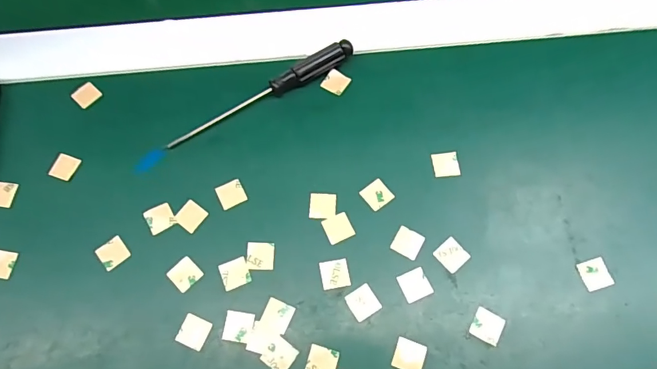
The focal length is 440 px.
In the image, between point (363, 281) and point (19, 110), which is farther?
point (19, 110)

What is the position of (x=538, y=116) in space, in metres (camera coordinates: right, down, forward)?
(0.133, -0.043, 0.285)

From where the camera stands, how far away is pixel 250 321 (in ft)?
0.791

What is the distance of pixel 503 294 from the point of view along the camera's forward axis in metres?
0.248

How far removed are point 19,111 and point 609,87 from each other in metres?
0.387

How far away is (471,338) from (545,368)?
0.039m

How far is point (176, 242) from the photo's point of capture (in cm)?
25.6

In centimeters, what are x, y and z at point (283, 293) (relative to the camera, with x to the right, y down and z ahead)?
(-2.5, 6.1, 24.7)

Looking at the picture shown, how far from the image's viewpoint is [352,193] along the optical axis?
26.8 centimetres

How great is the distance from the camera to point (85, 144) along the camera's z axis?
28.0 centimetres

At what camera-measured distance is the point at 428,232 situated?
25.9cm

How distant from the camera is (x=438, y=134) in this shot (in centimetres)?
28.1

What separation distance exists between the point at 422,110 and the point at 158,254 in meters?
0.184

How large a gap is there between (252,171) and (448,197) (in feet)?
0.394

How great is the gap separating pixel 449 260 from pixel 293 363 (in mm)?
103

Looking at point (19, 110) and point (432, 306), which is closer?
point (432, 306)

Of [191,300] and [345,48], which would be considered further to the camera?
[345,48]

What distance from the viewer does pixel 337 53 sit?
28.9 centimetres

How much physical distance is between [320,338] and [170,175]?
133 millimetres

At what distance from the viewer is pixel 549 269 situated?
253mm

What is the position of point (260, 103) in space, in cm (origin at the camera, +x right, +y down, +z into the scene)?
(-4.5, -5.3, 29.1)
